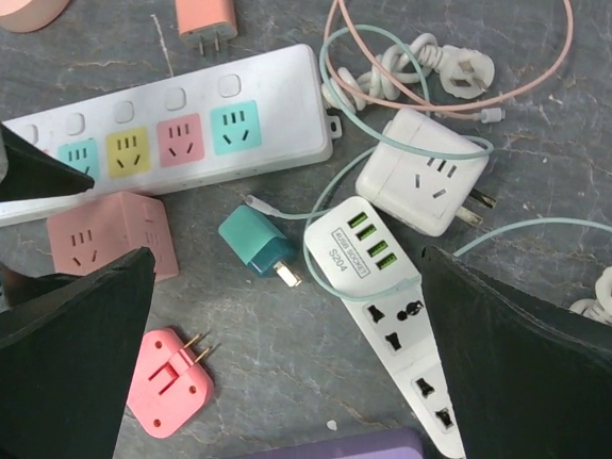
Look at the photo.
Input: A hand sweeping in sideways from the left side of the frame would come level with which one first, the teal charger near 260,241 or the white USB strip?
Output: the teal charger
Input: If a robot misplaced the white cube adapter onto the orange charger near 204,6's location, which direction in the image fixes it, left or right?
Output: right
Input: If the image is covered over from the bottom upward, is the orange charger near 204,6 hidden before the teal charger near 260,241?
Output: no
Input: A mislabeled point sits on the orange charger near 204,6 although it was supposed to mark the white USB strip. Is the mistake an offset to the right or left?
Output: left
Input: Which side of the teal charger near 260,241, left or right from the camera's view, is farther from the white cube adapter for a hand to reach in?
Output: left
